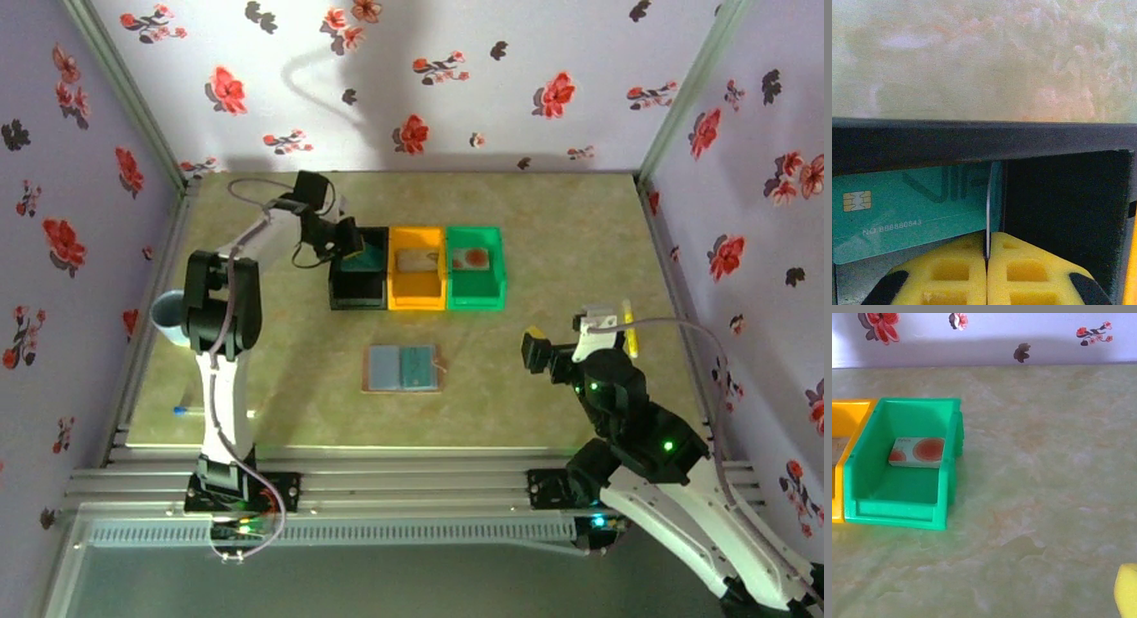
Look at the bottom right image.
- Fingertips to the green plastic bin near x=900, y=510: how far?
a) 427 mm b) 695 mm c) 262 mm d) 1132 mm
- c)
